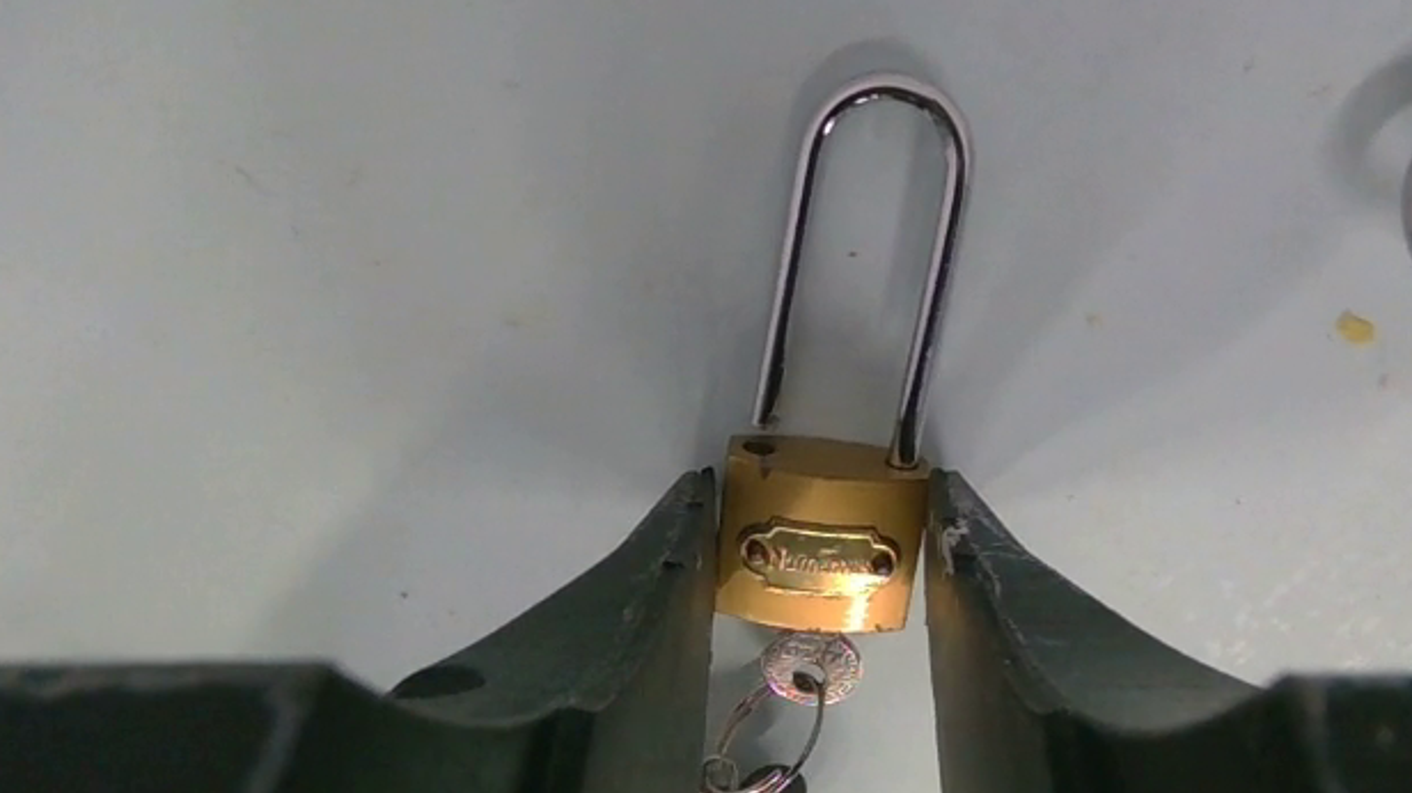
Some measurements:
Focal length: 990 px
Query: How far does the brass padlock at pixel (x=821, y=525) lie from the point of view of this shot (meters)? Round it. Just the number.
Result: 0.14
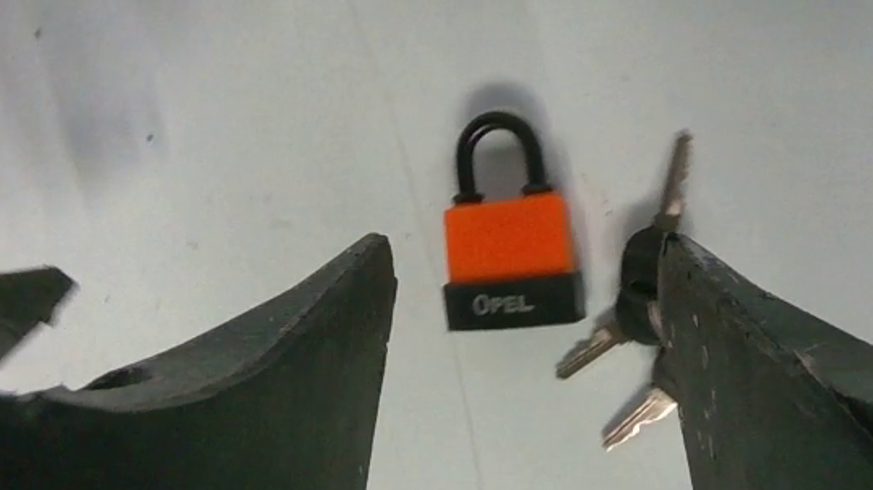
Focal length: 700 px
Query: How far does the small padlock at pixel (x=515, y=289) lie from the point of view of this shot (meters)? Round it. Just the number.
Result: 0.22
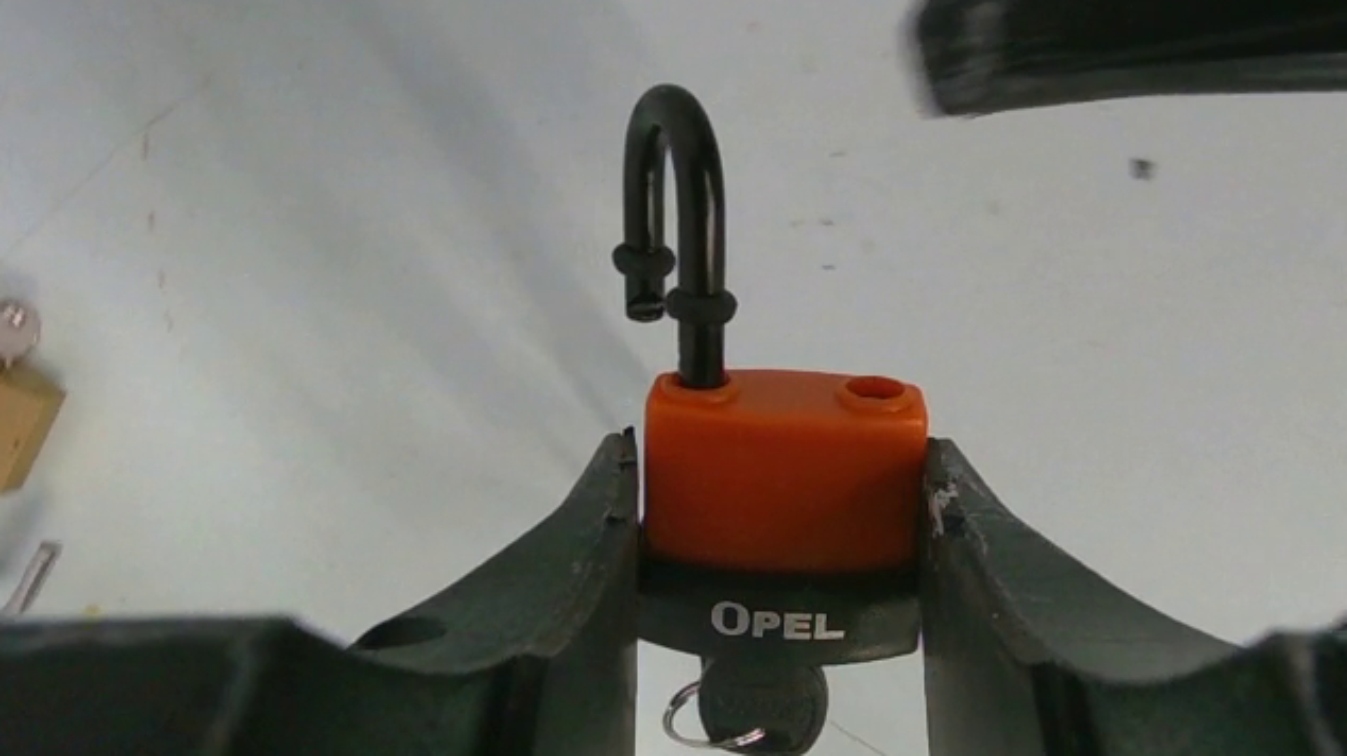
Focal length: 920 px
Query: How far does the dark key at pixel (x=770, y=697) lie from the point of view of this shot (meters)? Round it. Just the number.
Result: 0.13
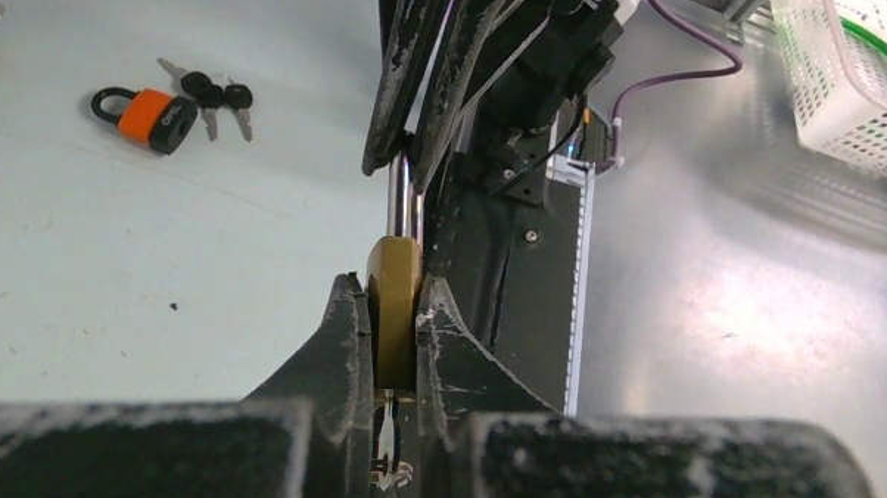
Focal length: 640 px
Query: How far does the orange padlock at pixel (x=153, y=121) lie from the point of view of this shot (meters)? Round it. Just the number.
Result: 0.46
